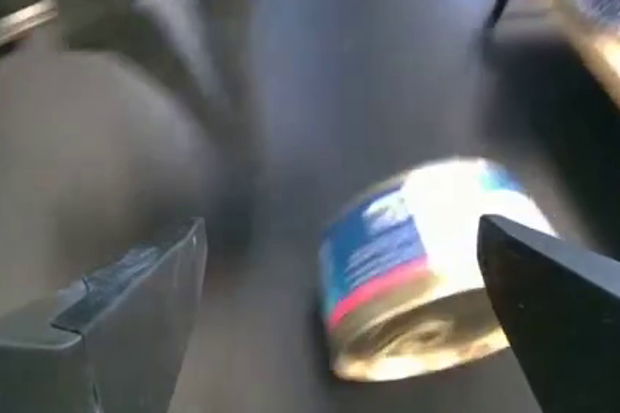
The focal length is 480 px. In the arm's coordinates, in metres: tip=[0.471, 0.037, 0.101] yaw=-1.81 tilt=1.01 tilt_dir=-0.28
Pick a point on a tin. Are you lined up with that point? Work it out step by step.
Tin: pixel (427, 278)
Going straight down, the gripper lands at: (321, 319)
Gap right in the picture ≈ 0.028 m
Gap up in the picture ≈ 0.004 m
Picture right, in the arm's axes = (cos(yaw), sin(yaw)) = (cos(-1.81), sin(-1.81)) = (-0.237, -0.972)
Picture up, in the arm's axes = (-sin(yaw), cos(yaw)) = (0.972, -0.237)
Move = gap right × picture right + gap up × picture up = 0.028 × (-0.237, -0.972) + 0.004 × (0.972, -0.237) = (-0.003, -0.028) m
New position = tip + move = (0.471, 0.037) + (-0.003, -0.028) = (0.468, 0.009) m
Length of the move = √((-0.003)² + (-0.028)²) = 0.028 m
Lined up (within 0.02 m)? 0.028 ≥ 0.02, so no
